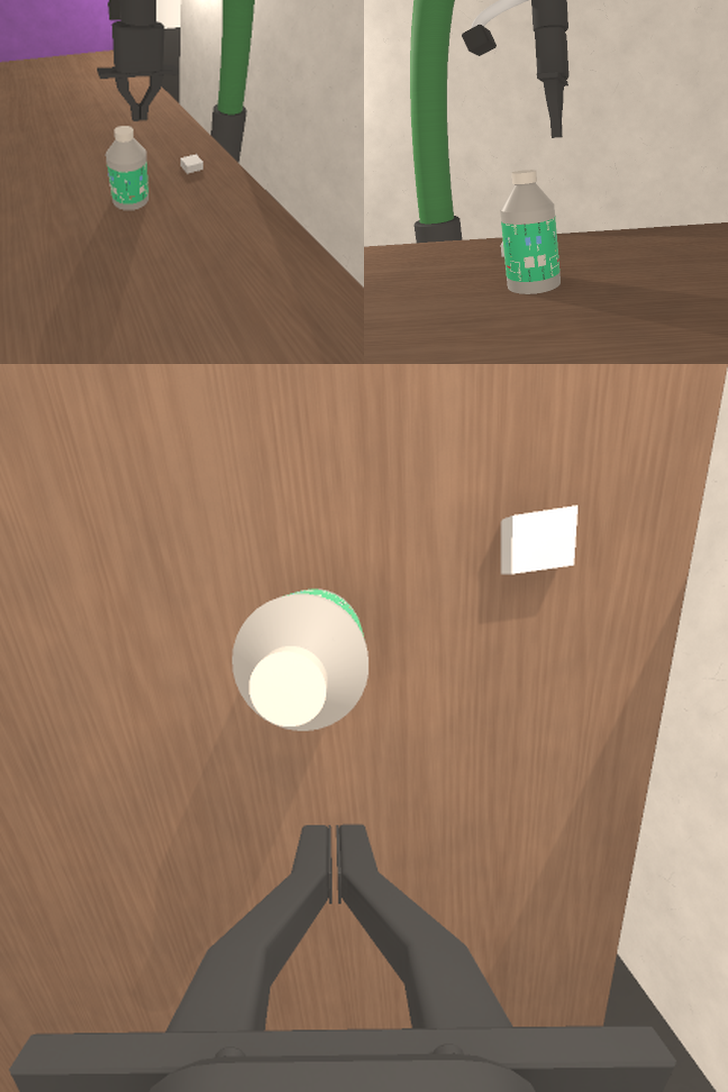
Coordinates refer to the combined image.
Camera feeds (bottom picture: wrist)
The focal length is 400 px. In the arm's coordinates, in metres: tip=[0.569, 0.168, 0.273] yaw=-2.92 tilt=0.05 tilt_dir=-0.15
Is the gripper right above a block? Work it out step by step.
Block: pixel (539, 541)
Going straight down, the gripper lands at: (341, 693)
Error right in the image ≈ 0.121 m
Error up in the image ≈ 0.099 m
Image right, in the arm's axes = (cos(yaw), sin(yaw)) = (cos(-2.92), sin(-2.92)) = (-0.976, -0.220)
Image up, in the arm's axes = (-sin(yaw), cos(yaw)) = (0.220, -0.976)
Move = error right × image right + error up × image up = 0.121 × (-0.976, -0.220) + 0.099 × (0.220, -0.976) = (-0.096, -0.123) m
Goal = tip + move = (0.569, 0.168) + (-0.096, -0.123) = (0.473, 0.045) m
Distance to move = √((-0.096)² + (-0.123)²) = 0.156 m
Lined up (within 0.02 m)? 0.156 ≥ 0.02, so no
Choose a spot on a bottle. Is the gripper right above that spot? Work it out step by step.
Bottle: pixel (293, 668)
Going straight down, the gripper lands at: (341, 693)
Error right in the image ≈ -0.016 m
Error up in the image ≈ 0.049 m
Image right, in the arm's axes = (cos(yaw), sin(yaw)) = (cos(-2.92), sin(-2.92)) = (-0.976, -0.220)
Image up, in the arm's axes = (-sin(yaw), cos(yaw)) = (0.220, -0.976)
Move = error right × image right + error up × image up = -0.016 × (-0.976, -0.220) + 0.049 × (0.220, -0.976) = (0.026, -0.044) m
Goal = tip + move = (0.569, 0.168) + (0.026, -0.044) = (0.595, 0.124) m
Distance to move = √(0.026² + (-0.044)²) = 0.051 m
Lined up (within 0.02 m)? 0.051 ≥ 0.02, so no
